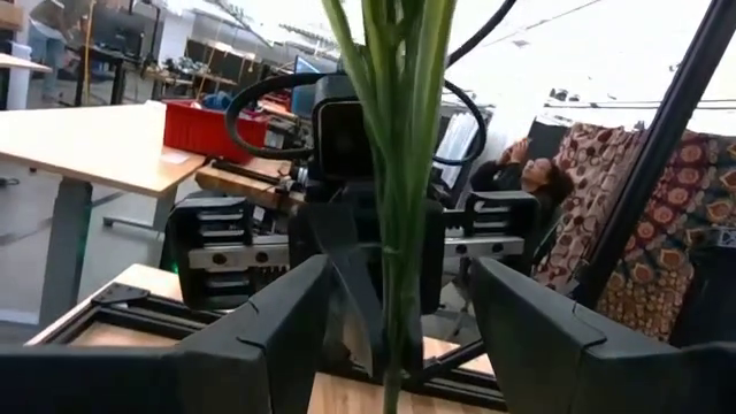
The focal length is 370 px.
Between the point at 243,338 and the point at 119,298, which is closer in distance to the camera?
the point at 243,338

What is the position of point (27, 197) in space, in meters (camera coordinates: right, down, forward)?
(-2.451, -0.092, 2.629)

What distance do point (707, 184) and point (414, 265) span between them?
274.0cm

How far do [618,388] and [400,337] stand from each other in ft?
0.21

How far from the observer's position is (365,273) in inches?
5.43

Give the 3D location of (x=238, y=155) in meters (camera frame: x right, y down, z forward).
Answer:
(-0.634, -0.261, 1.789)

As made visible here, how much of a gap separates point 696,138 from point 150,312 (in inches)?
110.52

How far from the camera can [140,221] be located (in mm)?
2702

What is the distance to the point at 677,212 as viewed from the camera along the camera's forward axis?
2.19 meters

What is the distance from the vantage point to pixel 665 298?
7.235 feet

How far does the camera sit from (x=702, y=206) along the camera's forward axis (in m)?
2.10

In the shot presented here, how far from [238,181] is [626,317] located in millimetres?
2472

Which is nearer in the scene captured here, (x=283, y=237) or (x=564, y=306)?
(x=564, y=306)

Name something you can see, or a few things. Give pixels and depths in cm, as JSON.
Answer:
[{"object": "stems", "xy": [396, 173], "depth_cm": 9.4}]

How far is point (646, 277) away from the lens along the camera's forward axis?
2.30 m

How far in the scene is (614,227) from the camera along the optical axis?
1.879 ft

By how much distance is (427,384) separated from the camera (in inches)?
24.50
